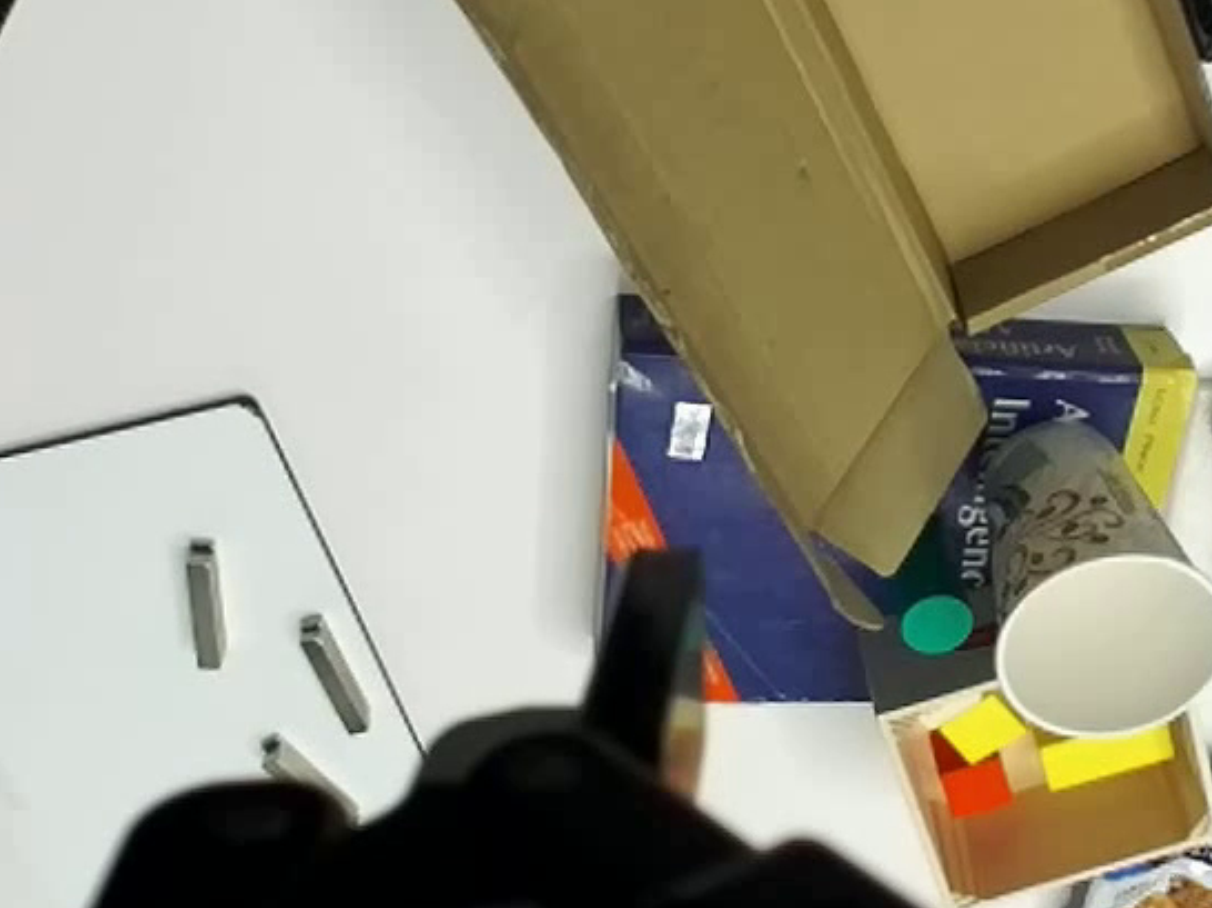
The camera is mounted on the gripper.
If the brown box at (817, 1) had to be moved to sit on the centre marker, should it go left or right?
left
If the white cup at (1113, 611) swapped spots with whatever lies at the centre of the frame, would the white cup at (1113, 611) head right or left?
left
